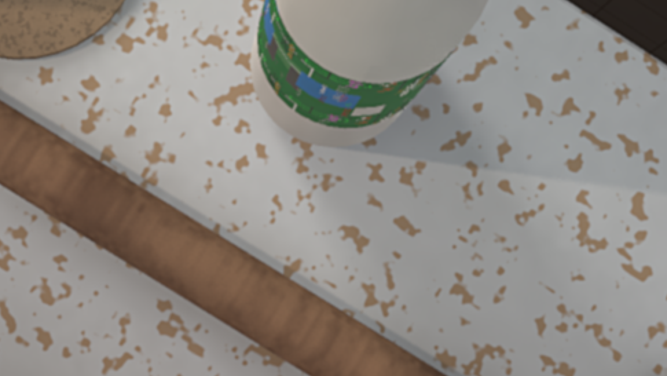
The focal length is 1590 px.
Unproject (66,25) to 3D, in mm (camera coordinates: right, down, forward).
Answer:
(-95, -58, 562)

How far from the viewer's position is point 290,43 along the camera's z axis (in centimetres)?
46.2

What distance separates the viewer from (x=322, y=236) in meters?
0.566

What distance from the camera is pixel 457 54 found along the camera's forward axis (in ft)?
1.905

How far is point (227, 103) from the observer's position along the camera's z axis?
0.569 meters

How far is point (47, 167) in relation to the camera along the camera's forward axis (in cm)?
53.3

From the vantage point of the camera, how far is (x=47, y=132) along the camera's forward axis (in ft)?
1.774

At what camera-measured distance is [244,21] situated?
574 millimetres

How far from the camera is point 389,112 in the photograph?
518mm

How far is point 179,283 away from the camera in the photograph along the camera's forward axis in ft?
1.763
